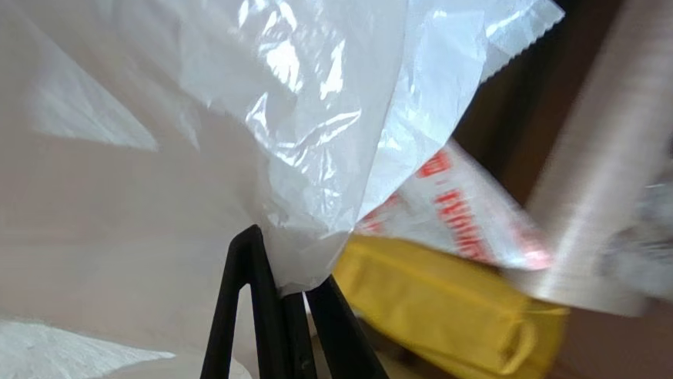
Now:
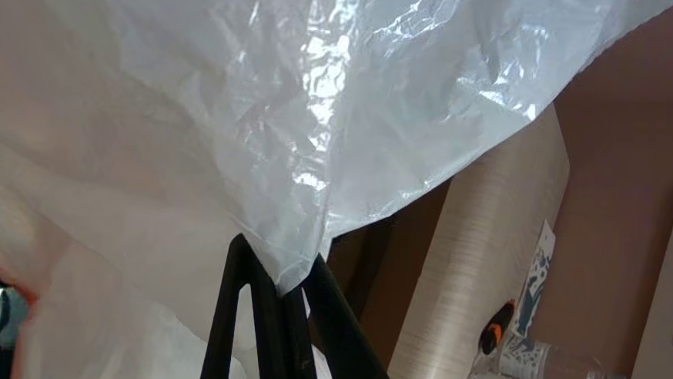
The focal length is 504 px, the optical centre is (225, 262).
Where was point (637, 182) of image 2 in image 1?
out of view
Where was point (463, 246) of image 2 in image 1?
[667, 15]
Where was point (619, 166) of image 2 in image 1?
out of view
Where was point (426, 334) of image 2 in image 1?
[597, 133]
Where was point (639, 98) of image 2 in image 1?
out of view
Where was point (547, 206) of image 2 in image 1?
out of view
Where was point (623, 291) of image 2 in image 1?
out of view
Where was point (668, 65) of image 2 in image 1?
out of view
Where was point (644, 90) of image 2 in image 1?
out of view
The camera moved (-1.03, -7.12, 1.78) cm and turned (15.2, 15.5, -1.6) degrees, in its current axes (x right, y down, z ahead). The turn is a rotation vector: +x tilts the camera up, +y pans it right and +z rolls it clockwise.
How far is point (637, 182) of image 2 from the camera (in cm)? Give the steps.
Match in image 1: out of view, so can't triangulate
Depth ≈ 91.1 cm
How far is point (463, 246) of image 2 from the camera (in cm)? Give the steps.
Match in image 1: (667, 15)
Lens distortion: small
With the camera's turn undone = (667, 15) rotated by (-15.2, -15.5, 1.6) degrees = (450, 198)
Disparity in y = 198 - 246 = -48 px
Pixels from centre = 198 - 262 = -64 px
Depth = (focal length × move down - pixels from centre × move ahead) / disparity = (504 × (-7.12) - (-64) × 1.78) / (-48) = (-3588.48 - (-113.92)) / (-48) = -3474.56 / (-48) = 72.4 cm
